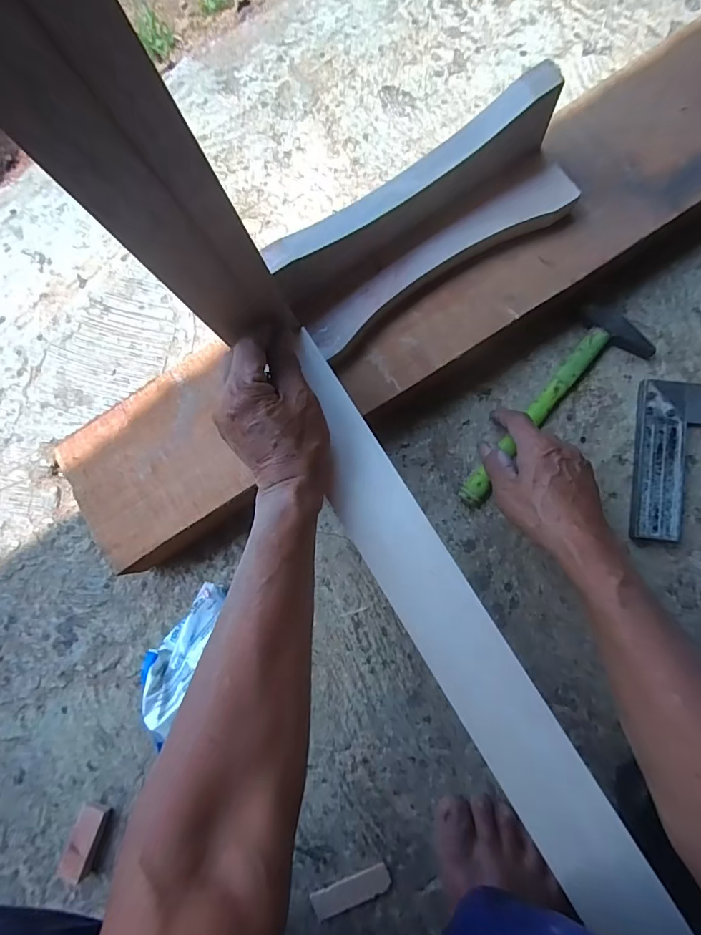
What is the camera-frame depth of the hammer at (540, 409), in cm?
45.2
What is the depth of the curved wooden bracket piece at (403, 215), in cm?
38.3
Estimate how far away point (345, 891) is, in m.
0.430
